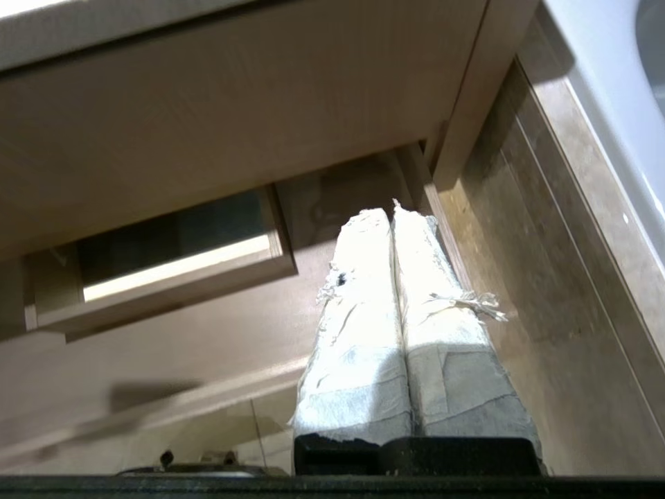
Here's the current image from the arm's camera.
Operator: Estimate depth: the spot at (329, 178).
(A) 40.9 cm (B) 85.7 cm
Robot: B
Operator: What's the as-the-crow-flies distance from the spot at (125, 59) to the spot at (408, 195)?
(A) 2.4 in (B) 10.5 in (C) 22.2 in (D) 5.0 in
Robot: C
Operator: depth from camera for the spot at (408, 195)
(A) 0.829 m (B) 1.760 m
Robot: A
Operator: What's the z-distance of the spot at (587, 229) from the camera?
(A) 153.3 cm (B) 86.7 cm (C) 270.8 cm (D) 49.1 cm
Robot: D
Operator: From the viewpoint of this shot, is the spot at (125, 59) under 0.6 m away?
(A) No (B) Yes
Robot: B
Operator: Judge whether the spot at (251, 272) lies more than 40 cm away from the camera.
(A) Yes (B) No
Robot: A
